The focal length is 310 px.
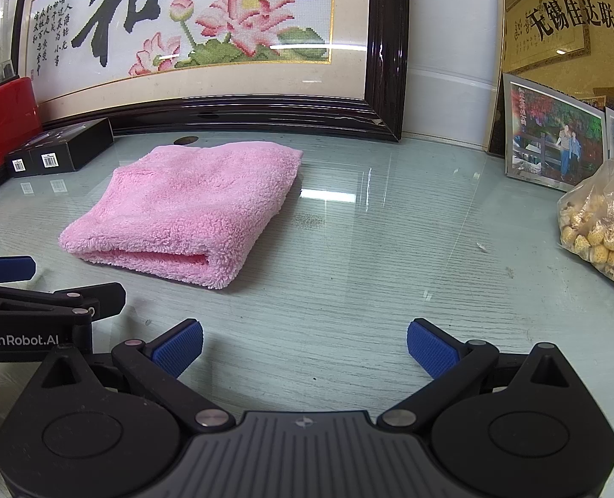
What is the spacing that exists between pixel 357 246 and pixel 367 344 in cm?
8.1

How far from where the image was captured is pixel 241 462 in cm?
4.1

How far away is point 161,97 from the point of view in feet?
1.337

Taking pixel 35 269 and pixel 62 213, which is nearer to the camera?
pixel 35 269

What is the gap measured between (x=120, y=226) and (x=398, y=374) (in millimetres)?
182

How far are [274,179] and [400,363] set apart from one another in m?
0.152

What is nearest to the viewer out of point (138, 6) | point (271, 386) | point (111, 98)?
point (271, 386)

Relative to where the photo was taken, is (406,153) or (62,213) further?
(406,153)

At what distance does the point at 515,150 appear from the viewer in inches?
12.33

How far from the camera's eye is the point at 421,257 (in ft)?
0.692

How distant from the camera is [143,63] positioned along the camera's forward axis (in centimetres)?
38.7

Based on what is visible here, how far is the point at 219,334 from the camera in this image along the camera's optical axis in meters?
0.163

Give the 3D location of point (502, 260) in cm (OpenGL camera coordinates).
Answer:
(14.8, -0.8, -20.7)

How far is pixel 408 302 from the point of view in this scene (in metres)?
0.180

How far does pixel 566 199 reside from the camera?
8.75 inches

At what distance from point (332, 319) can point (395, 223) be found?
0.107 metres

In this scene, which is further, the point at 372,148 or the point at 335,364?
the point at 372,148

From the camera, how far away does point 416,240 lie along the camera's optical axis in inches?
8.88

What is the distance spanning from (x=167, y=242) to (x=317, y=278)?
9.2 centimetres

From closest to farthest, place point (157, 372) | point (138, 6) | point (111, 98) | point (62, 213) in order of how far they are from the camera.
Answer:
point (157, 372), point (62, 213), point (138, 6), point (111, 98)

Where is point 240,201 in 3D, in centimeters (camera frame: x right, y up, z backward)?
(-4.1, 3.0, -19.4)

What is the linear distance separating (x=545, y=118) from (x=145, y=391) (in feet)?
1.532

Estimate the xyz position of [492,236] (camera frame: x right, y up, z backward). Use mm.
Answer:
(152, 10, -230)
